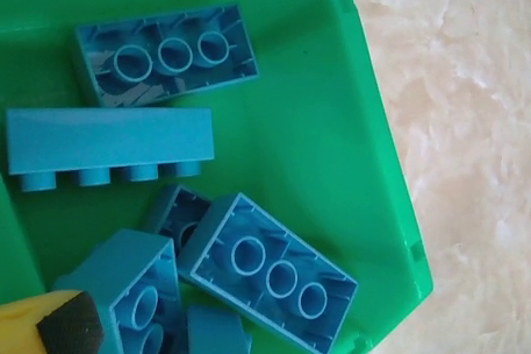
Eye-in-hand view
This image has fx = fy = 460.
If objects in the photo were listed from top to bottom, which of the blue lego at (86, 141) or the blue brick at (242, 256) would come earlier?

the blue lego

In the camera's view, which way would the blue brick at (242, 256) need to slide to line up with the blue lego at (86, 141): left or right?

left

Turn the picture a quarter turn clockwise: would the blue brick at (242, 256) be above or below the blue lego at (86, 141)?

below

